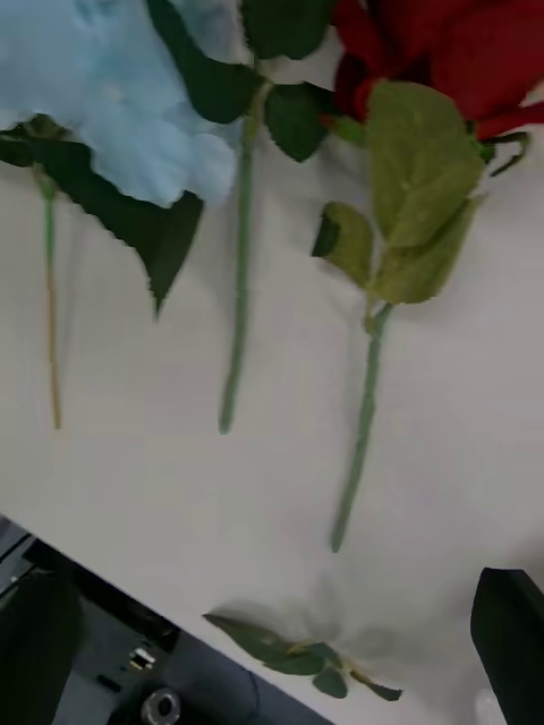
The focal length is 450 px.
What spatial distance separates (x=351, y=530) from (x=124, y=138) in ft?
0.820

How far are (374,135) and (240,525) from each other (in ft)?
0.825

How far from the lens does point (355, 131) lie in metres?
0.167

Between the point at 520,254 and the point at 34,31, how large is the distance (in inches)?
7.74

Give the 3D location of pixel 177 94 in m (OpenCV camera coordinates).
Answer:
(-0.031, -0.096, 0.157)

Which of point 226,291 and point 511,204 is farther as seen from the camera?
point 226,291

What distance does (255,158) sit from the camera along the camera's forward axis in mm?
205

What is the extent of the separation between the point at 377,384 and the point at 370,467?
5.5 centimetres

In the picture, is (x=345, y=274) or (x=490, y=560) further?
(x=490, y=560)

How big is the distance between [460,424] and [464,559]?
9.7 centimetres

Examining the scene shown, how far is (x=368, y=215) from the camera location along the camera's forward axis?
202 mm

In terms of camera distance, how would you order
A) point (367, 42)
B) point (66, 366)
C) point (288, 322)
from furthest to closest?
point (66, 366) → point (288, 322) → point (367, 42)

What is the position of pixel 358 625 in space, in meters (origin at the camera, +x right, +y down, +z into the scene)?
(0.067, 0.191, 0.322)

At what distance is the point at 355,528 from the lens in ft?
0.928

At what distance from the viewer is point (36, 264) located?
0.851 feet

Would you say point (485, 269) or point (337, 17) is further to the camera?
point (485, 269)

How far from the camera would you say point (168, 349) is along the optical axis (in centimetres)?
26.1

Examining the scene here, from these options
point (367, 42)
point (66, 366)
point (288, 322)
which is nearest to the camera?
point (367, 42)

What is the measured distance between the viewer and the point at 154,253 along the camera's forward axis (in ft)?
0.537

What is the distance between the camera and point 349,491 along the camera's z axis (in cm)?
27.2

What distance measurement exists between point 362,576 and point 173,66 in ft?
0.993

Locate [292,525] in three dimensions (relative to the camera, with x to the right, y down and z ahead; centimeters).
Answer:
(1.8, 10.7, 29.5)

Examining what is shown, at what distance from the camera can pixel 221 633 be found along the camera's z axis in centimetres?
37.0
